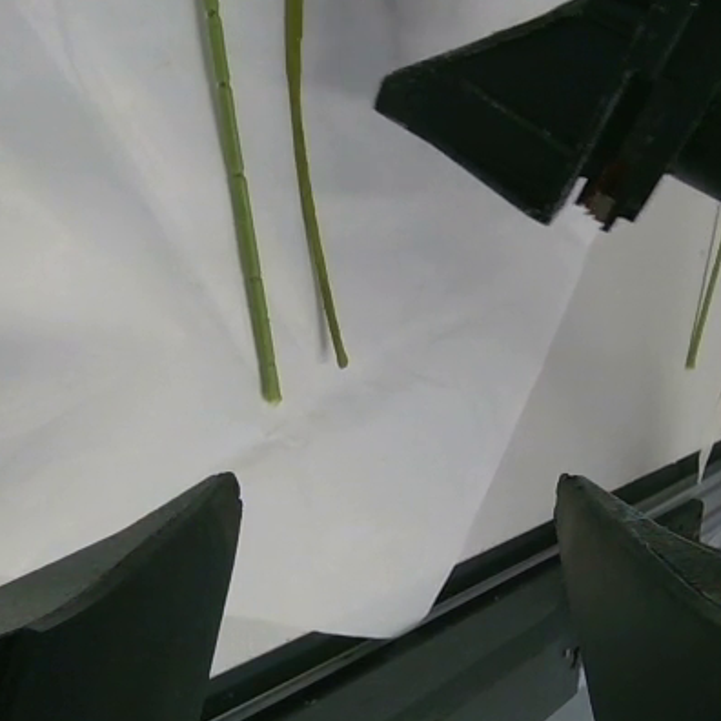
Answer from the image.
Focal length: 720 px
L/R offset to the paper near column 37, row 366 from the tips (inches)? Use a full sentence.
The left/right displacement of the paper near column 37, row 366 relative to the tool tip is 4.5 in to the left.
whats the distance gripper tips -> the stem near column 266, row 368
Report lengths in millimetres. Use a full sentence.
Measured from the fingertips, the stem near column 266, row 368 is 150 mm away.
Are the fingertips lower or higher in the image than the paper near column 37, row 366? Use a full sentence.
The fingertips are lower in the image.
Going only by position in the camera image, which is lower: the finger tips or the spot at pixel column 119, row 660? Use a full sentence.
The spot at pixel column 119, row 660 is lower in the camera image.
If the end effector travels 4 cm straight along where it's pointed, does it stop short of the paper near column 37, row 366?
yes
